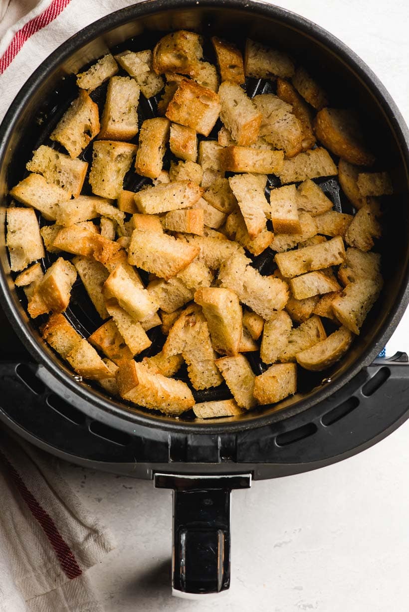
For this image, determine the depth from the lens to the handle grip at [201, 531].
Around 45.7 centimetres.

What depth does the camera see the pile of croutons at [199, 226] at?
Around 50.8 centimetres.

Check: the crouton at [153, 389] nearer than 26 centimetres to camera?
no

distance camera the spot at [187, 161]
Looks like 51.8 centimetres.

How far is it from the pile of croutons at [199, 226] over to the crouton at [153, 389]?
approx 9.3 centimetres

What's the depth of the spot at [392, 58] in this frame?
53.5 centimetres.

